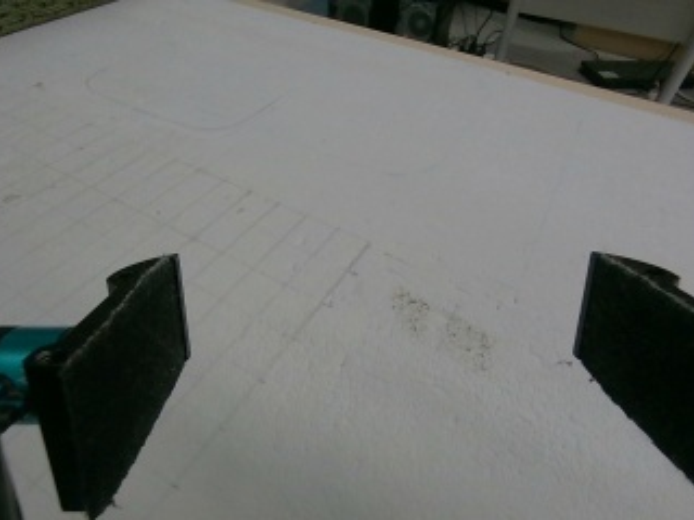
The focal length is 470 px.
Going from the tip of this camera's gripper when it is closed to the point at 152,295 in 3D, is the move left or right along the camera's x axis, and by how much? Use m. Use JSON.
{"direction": "left", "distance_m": 0.040}

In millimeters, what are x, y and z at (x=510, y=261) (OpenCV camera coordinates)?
(84, 1, 244)

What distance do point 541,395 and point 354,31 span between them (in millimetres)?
395

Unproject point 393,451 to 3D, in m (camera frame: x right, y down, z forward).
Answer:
(0.017, 0.069, 0.170)

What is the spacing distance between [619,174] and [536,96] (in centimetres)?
10.9

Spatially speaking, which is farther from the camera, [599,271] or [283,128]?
[283,128]

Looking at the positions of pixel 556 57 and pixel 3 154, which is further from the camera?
pixel 556 57

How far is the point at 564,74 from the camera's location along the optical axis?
200.3 cm

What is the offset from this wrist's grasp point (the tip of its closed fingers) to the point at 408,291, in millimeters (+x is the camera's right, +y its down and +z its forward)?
(24, 6, 112)

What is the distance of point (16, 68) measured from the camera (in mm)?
361

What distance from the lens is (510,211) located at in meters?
0.274

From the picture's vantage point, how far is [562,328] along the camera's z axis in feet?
0.708

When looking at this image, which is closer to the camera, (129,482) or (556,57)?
(129,482)

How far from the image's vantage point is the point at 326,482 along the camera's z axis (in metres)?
0.160

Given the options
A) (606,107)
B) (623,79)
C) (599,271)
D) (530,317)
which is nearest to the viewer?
(599,271)

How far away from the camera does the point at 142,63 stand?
379 mm

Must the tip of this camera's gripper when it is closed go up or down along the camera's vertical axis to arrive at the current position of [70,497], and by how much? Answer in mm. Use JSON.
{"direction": "down", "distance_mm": 24}

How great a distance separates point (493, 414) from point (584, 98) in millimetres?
309

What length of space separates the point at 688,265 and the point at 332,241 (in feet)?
0.614

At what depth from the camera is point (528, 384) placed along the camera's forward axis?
0.634 feet

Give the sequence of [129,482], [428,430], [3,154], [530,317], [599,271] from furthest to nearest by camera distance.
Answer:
1. [3,154]
2. [530,317]
3. [428,430]
4. [129,482]
5. [599,271]

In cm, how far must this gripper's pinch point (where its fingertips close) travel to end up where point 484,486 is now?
9.6

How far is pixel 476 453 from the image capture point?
171 millimetres

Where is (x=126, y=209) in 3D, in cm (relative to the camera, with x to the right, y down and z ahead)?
(-12.0, -2.8, 25.1)

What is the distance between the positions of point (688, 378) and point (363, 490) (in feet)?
0.380

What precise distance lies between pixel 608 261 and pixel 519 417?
11.4cm

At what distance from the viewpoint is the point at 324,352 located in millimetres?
197
